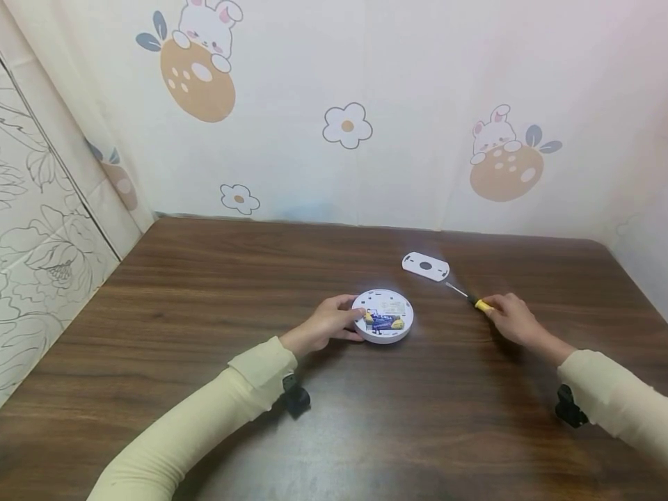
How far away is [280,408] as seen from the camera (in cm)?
43.3

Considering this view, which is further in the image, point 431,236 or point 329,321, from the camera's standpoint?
point 431,236

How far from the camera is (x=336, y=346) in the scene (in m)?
0.509

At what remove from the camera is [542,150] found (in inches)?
22.06

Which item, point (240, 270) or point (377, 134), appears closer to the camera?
point (377, 134)

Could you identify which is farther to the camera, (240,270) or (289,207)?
(289,207)

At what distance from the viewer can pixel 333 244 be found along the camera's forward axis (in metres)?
0.686

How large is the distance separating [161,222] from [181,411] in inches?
20.71

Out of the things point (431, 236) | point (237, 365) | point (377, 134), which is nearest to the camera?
point (237, 365)

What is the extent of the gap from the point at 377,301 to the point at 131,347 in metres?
0.379

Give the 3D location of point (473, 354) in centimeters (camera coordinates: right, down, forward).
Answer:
(21.7, 17.9, 49.1)

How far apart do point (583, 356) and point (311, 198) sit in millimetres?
533

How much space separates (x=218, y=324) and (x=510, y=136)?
24.18 inches

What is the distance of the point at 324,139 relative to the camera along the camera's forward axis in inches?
23.15

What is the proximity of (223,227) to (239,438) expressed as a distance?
46.9 centimetres

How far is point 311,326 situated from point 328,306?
57mm

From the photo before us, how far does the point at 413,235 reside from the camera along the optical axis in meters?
0.698

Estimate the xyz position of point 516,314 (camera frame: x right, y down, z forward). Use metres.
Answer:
(0.269, 0.105, 0.461)

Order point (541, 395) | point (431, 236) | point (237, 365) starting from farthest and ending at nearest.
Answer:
point (431, 236) → point (541, 395) → point (237, 365)

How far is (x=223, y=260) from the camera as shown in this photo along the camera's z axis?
2.160 ft

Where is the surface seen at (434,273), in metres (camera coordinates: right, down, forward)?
(0.194, 0.050, 0.614)

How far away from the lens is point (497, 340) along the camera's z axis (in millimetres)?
507

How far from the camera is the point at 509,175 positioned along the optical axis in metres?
0.606
